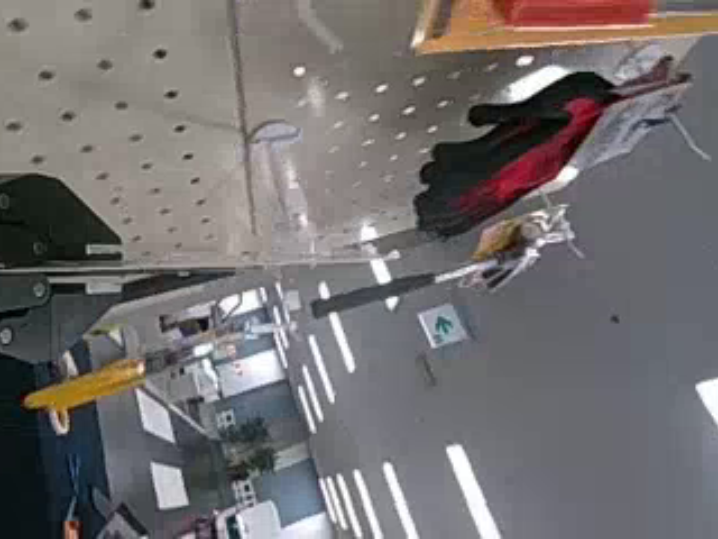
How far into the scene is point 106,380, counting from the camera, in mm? 403
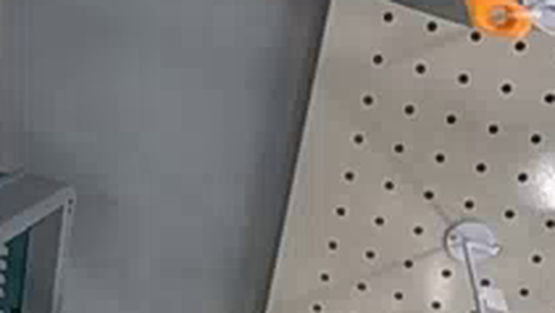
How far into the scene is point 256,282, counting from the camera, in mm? 495
